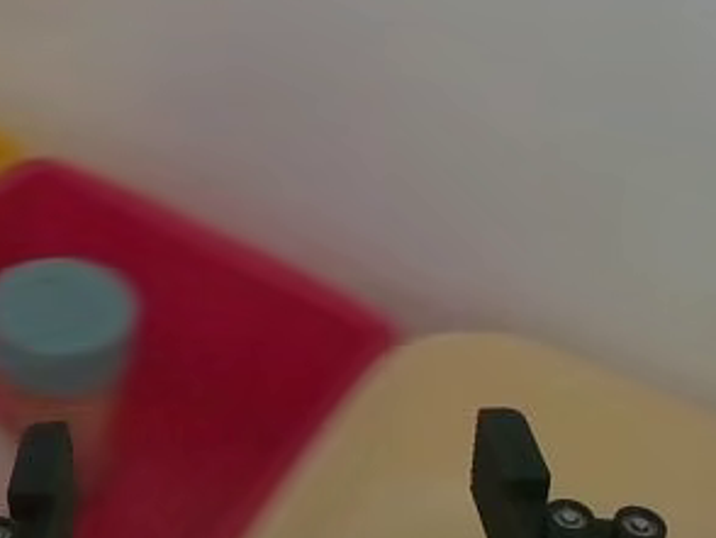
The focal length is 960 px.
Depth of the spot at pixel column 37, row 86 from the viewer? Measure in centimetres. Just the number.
50.1

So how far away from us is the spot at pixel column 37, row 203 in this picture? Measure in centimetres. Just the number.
45.7

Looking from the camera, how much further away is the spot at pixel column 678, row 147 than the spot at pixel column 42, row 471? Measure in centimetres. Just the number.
24.0

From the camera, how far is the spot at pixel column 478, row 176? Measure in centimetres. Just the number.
43.5

